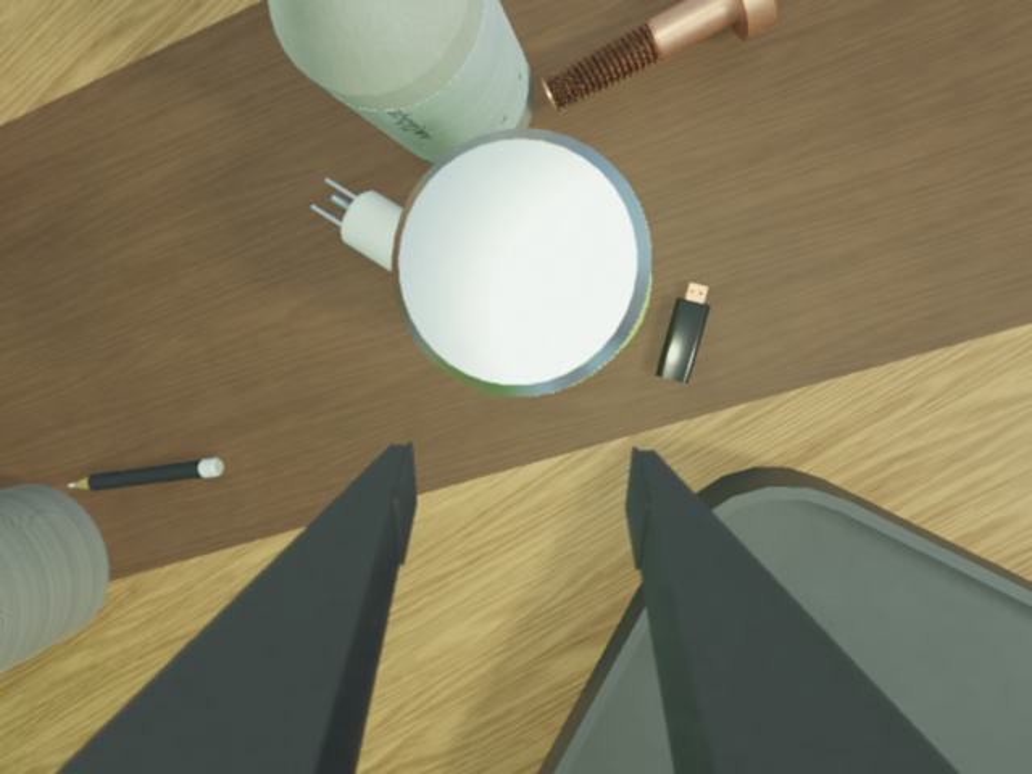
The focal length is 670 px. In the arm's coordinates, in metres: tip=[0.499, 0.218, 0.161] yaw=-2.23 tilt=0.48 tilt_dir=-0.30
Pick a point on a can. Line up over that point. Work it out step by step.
Can: pixel (521, 263)
Spot straight below the gripper: (600, 381)
Error right in the image ≈ -0.015 m
Error up in the image ≈ 0.041 m
Image right, in the arm's axes = (cos(yaw), sin(yaw)) = (cos(-2.23), sin(-2.23)) = (-0.612, -0.790)
Image up, in the arm's axes = (-sin(yaw), cos(yaw)) = (0.790, -0.612)
Move = error right * image right + error up * image up = -0.015 * (-0.612, -0.790) + 0.041 * (0.790, -0.612) = (0.042, -0.013) m
New position = tip + move = (0.499, 0.218) + (0.042, -0.013) = (0.541, 0.205) m
Distance to move = sqrt(0.042^2 + (-0.013)^2) = 0.044 m
Lined up to begin with (within 0.02 m)? 0.044 >= 0.02, so no
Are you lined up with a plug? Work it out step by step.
Plug: pixel (684, 334)
Spot straight below the gripper: (600, 381)
Error right in the image ≈ 0.034 m
Error up in the image ≈ 0.021 m
Image right, in the arm's axes = (cos(yaw), sin(yaw)) = (cos(-2.23), sin(-2.23)) = (-0.612, -0.790)
Image up, in the arm's axes = (-sin(yaw), cos(yaw)) = (0.790, -0.612)
Move = error right * image right + error up * image up = 0.034 * (-0.612, -0.790) + 0.021 * (0.790, -0.612) = (-0.004, -0.040) m
New position = tip + move = (0.499, 0.218) + (-0.004, -0.040) = (0.495, 0.178) m
Distance to move = sqrt((-0.004)^2 + (-0.040)^2) = 0.040 m
Lined up (within 0.02 m)? 0.040 >= 0.02, so no
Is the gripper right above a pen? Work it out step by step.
Pen: pixel (152, 474)
Spot straight below the gripper: (600, 381)
Error right in the image ≈ -0.216 m
Error up in the image ≈ -0.054 m
Image right, in the arm's axes = (cos(yaw), sin(yaw)) = (cos(-2.23), sin(-2.23)) = (-0.612, -0.790)
Image up, in the arm's axes = (-sin(yaw), cos(yaw)) = (0.790, -0.612)
Move = error right * image right + error up * image up = -0.216 * (-0.612, -0.790) + (-0.054) * (0.790, -0.612) = (0.090, 0.204) m
New position = tip + move = (0.499, 0.218) + (0.090, 0.204) = (0.589, 0.422) m
Distance to move = sqrt(0.090^2 + 0.204^2) = 0.223 m
Lined up (within 0.02 m)? 0.223 >= 0.02, so no
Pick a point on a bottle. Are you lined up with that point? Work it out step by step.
Bottle: pixel (413, 65)
Spot straight below the gripper: (600, 381)
Error right in the image ≈ -0.049 m
Error up in the image ≈ 0.095 m
Image right, in the arm's axes = (cos(yaw), sin(yaw)) = (cos(-2.23), sin(-2.23)) = (-0.612, -0.790)
Image up, in the arm's axes = (-sin(yaw), cos(yaw)) = (0.790, -0.612)
Move = error right * image right + error up * image up = -0.049 * (-0.612, -0.790) + 0.095 * (0.790, -0.612) = (0.105, -0.019) m
New position = tip + move = (0.499, 0.218) + (0.105, -0.019) = (0.604, 0.199) m
Distance to move = sqrt(0.105^2 + (-0.019)^2) = 0.107 m
Lined up (within 0.02 m)? 0.107 >= 0.02, so no
